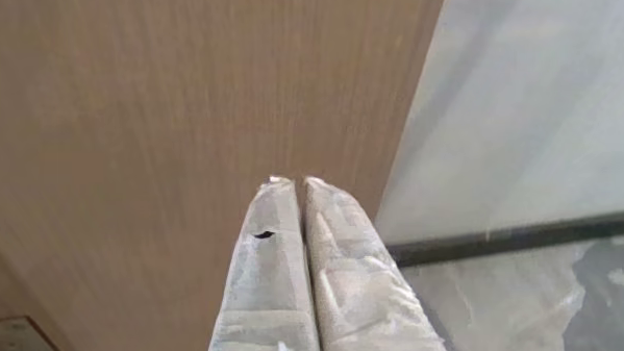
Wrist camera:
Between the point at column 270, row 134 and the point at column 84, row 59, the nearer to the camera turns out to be the point at column 84, row 59.
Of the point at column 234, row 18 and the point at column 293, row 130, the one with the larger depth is the point at column 293, row 130.
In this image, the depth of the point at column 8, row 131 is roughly 0.235 m.
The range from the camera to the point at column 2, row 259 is 0.317 m.
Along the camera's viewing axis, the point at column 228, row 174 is 0.283 m out.
